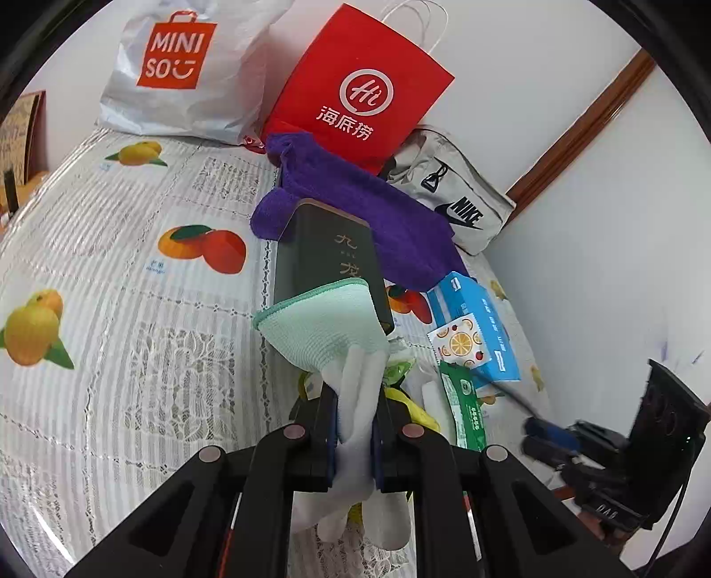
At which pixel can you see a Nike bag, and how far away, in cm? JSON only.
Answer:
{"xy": [453, 200], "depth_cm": 49.4}

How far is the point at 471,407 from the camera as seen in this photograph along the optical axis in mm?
228

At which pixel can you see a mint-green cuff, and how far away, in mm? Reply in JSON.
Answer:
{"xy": [329, 325], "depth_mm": 120}

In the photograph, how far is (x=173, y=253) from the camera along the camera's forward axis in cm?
19.3

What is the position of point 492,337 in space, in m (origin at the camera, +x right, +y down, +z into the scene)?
(0.171, 0.035, 0.298)

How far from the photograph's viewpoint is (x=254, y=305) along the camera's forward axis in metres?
0.21

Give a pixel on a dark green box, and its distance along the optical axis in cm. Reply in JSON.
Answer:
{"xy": [333, 262], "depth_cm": 19.9}

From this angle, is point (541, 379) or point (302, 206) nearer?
point (302, 206)

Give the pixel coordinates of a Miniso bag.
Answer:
(178,66)

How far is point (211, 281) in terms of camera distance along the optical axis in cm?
20.2

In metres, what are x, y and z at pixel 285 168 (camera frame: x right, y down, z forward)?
(-0.076, -0.164, 0.283)

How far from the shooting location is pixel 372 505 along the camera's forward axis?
8.2cm

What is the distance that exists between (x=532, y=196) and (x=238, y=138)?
0.82 meters

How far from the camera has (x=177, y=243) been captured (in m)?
0.20

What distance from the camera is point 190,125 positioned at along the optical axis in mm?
246

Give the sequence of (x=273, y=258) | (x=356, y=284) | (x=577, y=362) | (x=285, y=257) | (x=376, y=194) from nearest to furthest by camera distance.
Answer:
(x=356, y=284)
(x=285, y=257)
(x=273, y=258)
(x=376, y=194)
(x=577, y=362)

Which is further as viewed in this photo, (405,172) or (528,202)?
(528,202)

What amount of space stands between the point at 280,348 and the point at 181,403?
0.267 ft

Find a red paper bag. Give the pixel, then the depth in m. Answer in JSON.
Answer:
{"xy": [360, 92], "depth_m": 0.323}

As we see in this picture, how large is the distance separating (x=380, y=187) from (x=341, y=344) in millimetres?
410

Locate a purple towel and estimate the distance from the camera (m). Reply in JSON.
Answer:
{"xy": [377, 210], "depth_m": 0.435}

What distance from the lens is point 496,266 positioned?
0.79m

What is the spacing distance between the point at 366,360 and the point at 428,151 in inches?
19.21
